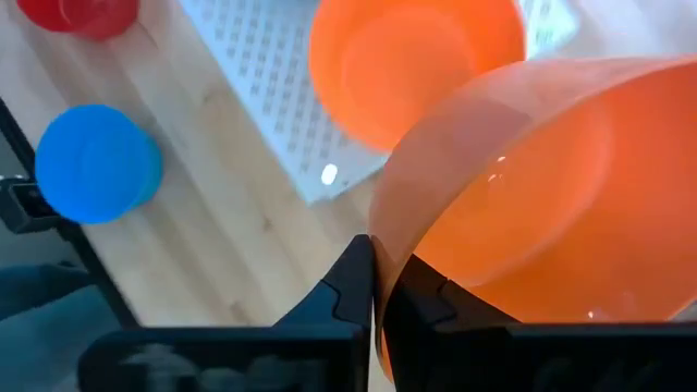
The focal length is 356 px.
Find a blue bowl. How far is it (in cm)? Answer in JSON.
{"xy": [97, 161], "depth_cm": 38.9}
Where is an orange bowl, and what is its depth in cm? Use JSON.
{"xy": [512, 207], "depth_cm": 13.7}
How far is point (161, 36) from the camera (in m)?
0.392
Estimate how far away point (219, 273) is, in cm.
38.5
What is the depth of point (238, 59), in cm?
24.8
